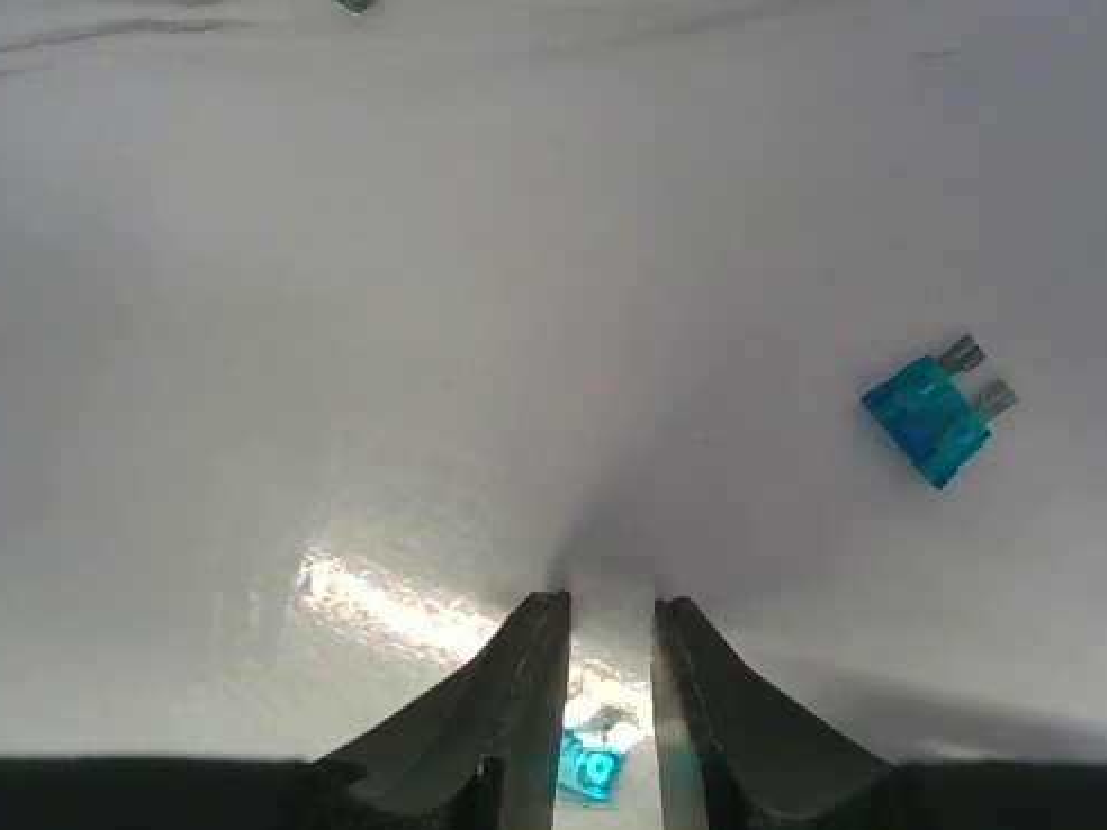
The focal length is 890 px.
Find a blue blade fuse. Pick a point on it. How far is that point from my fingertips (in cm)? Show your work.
Where the fingertips would meet: pixel (591, 614), depth ~ 14.9 cm
Blue blade fuse: pixel (925, 412), depth ~ 13.5 cm
Forward = object depth - fingertip depth = 13.5 - 14.9 = -1.4 cm
Right of the fingertips ~ 5.2 cm
Down from the fingertips ~ -3.2 cm
Total distance = sqrt(forward**2 + right**2 + down**2) = sqrt((-1.4)**2 + 5.2**2 + (-3.2)**2) = 6.3 cm
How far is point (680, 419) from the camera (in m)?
0.139
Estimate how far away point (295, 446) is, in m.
0.141
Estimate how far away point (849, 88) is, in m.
0.121
